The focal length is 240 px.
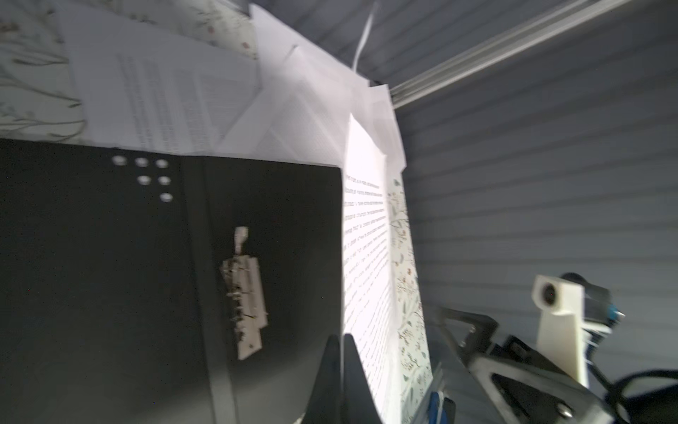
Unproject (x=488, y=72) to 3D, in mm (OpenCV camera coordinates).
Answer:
(353, -309, 563)

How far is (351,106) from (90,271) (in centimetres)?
44.4

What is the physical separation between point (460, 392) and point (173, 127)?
0.860 meters

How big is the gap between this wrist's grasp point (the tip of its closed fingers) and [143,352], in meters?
0.198

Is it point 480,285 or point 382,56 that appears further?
point 480,285

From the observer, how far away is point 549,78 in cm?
49.6

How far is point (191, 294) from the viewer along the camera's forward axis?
0.744 ft

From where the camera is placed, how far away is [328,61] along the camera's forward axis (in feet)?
1.462

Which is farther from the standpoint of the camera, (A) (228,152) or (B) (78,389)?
(A) (228,152)

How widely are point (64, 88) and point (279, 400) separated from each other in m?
0.345

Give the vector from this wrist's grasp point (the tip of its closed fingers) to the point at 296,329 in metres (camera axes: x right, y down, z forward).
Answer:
(-0.056, 0.093, 0.220)

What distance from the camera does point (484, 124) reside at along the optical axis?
0.574 metres

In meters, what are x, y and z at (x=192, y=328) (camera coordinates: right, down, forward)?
(-0.138, 0.102, 0.224)

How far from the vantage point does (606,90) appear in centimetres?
44.8

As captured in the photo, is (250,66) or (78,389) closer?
(78,389)

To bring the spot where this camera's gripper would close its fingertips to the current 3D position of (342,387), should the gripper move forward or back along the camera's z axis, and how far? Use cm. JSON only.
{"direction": "back", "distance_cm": 2.6}

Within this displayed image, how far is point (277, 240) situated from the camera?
30.7 cm

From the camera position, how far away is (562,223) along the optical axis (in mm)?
498

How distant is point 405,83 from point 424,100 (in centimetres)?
6.9

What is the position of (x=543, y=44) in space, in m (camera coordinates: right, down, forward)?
(0.430, -0.330, 0.499)

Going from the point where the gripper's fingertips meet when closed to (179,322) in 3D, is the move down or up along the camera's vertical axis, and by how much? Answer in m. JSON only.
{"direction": "down", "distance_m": 0.043}

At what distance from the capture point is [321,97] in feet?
1.364

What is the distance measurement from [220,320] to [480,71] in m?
0.707

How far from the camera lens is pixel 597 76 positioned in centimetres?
45.4

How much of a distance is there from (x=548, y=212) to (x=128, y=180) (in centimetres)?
70.1

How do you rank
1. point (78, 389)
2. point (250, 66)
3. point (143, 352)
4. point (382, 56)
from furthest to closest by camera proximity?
point (382, 56) > point (250, 66) > point (143, 352) > point (78, 389)

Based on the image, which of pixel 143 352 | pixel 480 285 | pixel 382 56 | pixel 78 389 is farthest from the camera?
pixel 480 285
